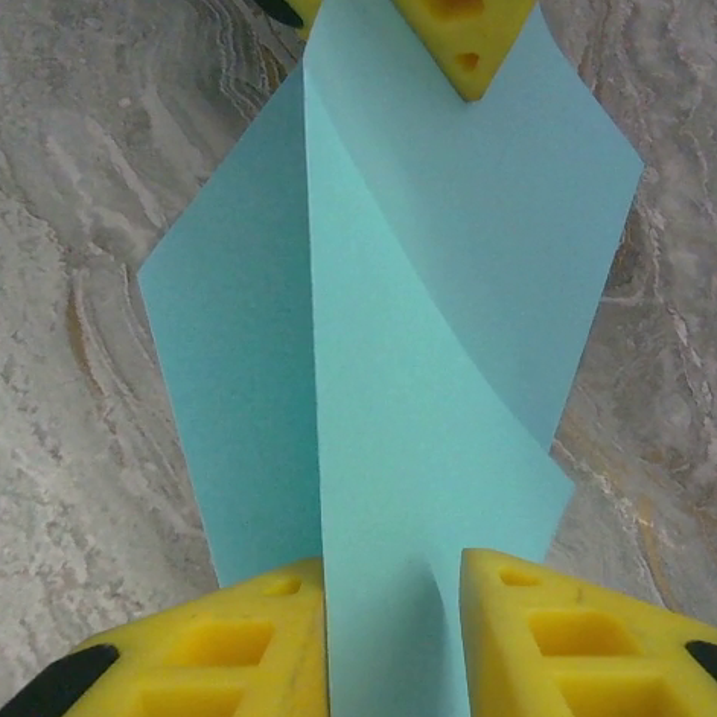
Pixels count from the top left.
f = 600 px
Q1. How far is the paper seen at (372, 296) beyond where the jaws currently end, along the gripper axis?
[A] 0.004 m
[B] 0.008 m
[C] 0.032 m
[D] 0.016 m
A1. C

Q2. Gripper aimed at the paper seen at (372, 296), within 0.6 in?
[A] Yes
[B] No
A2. B

